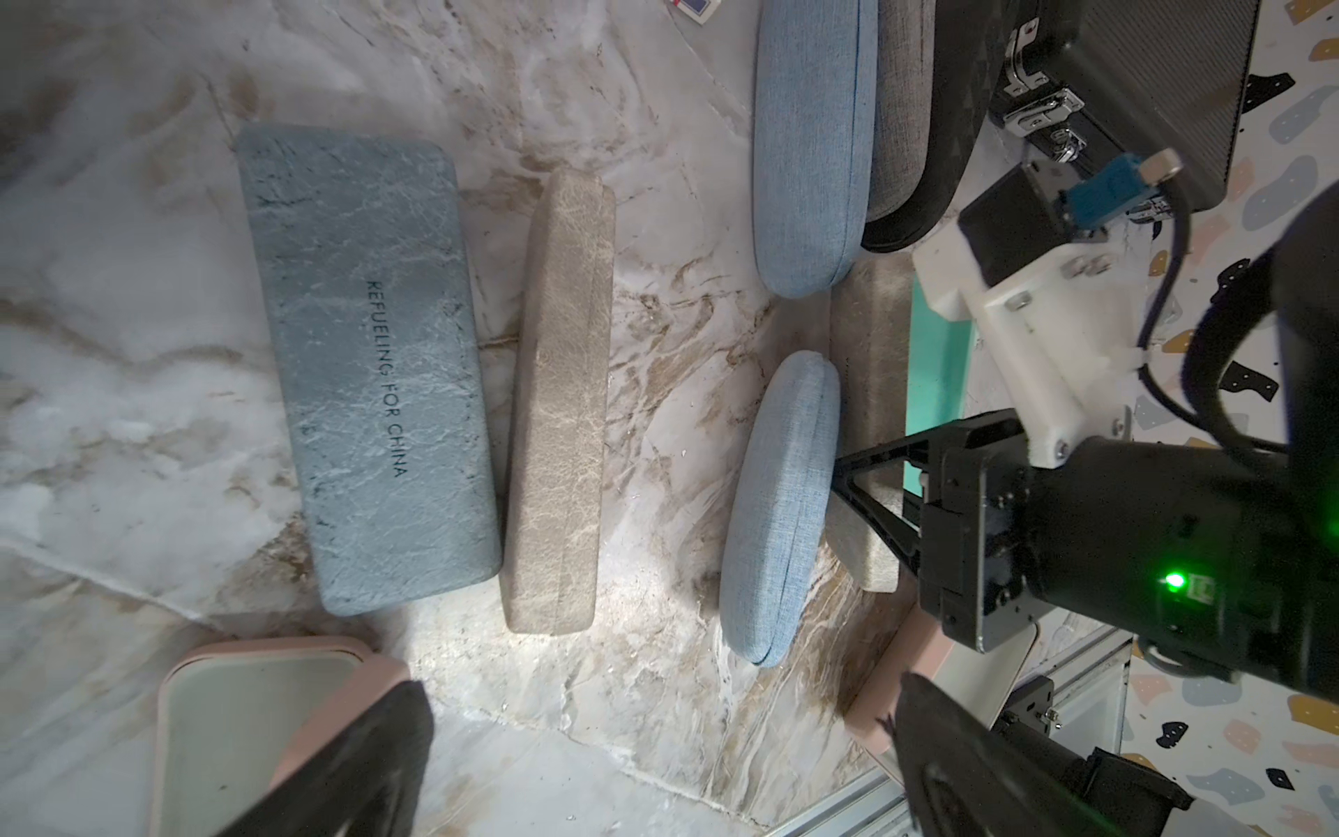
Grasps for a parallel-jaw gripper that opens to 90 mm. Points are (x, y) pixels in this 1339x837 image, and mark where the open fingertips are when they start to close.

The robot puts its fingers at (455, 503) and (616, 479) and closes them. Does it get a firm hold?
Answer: Yes

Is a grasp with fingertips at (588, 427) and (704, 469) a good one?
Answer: No

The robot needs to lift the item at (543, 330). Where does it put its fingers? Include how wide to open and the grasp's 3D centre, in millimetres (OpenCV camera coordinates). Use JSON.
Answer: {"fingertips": [[460, 414], [623, 398]], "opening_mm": 68, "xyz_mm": [-47, -11, 196]}

